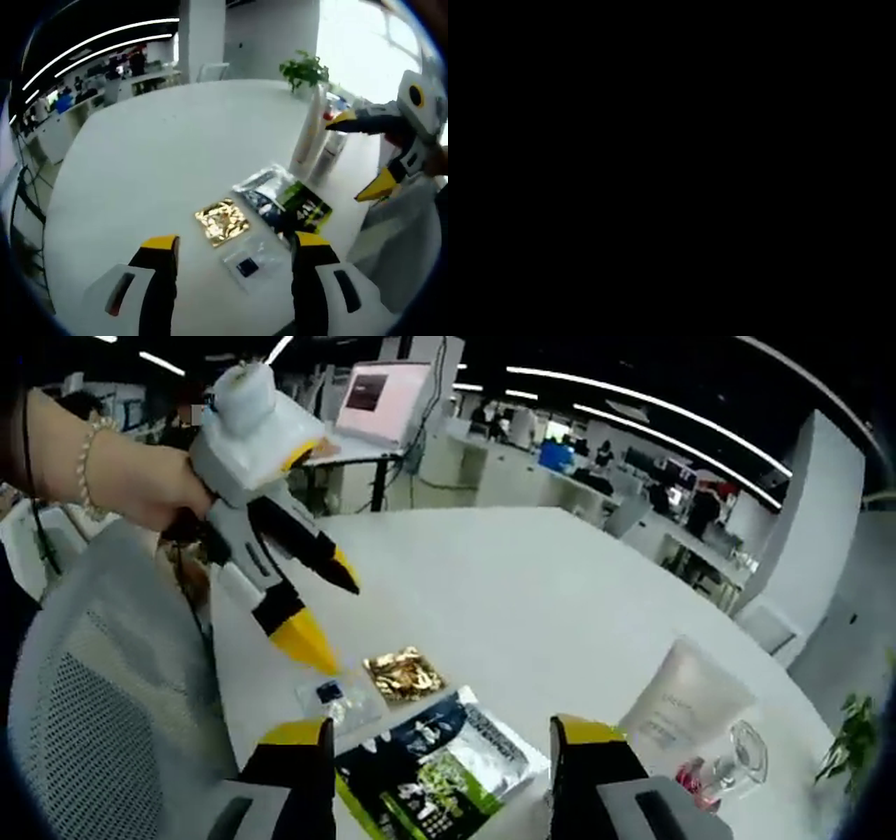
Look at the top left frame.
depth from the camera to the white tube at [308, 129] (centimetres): 22
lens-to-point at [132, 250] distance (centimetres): 16
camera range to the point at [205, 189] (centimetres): 26
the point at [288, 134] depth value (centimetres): 41
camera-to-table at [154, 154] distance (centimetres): 32
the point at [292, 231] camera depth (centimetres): 19
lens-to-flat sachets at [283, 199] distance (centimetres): 24
